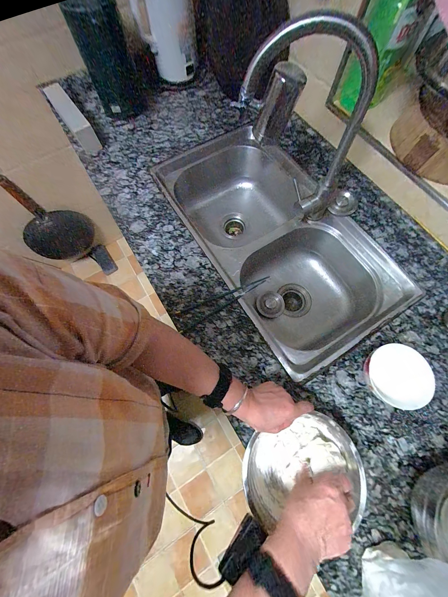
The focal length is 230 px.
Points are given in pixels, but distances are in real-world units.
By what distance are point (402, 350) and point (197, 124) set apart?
925 mm

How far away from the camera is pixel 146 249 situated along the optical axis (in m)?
0.622

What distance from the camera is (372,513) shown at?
0.422 metres

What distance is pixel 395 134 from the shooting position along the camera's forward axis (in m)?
0.522

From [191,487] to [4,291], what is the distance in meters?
1.280

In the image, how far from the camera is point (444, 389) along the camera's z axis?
0.491 m

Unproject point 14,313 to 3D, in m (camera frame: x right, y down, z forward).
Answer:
(-0.150, 0.010, 0.168)

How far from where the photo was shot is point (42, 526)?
0.149 m

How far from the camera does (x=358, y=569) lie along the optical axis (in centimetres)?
39.7

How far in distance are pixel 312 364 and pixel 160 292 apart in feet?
1.293

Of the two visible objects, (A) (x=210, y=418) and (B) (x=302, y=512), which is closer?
(B) (x=302, y=512)

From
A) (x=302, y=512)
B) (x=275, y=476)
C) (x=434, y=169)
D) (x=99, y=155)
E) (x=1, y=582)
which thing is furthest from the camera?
(x=99, y=155)

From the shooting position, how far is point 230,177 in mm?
868

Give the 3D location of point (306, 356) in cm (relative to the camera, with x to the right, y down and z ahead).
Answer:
(19.2, 13.5, 54.5)

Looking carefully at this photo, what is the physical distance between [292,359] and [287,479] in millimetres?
225

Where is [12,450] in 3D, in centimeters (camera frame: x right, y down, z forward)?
(-13.4, 9.6, 14.8)

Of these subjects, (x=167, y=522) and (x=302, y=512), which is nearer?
(x=302, y=512)

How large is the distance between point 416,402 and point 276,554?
0.348 m

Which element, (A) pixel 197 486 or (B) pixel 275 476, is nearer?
(B) pixel 275 476

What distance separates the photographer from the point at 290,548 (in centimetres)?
28.5

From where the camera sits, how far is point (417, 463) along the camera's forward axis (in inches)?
17.55

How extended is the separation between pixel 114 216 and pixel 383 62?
72.0 centimetres

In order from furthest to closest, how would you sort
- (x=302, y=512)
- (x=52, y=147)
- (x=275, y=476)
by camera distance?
(x=52, y=147)
(x=275, y=476)
(x=302, y=512)
